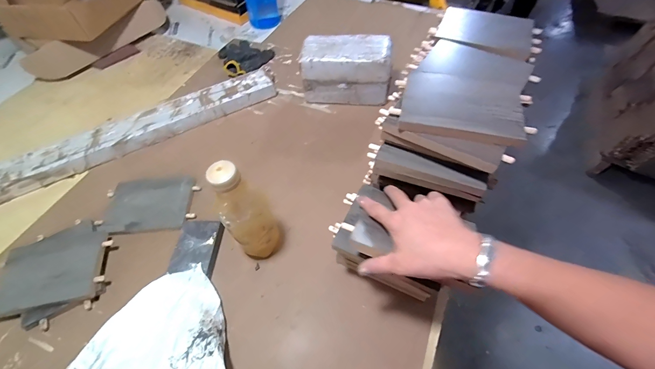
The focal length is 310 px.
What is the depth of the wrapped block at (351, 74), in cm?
73.4
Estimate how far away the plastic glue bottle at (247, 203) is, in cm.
46.8
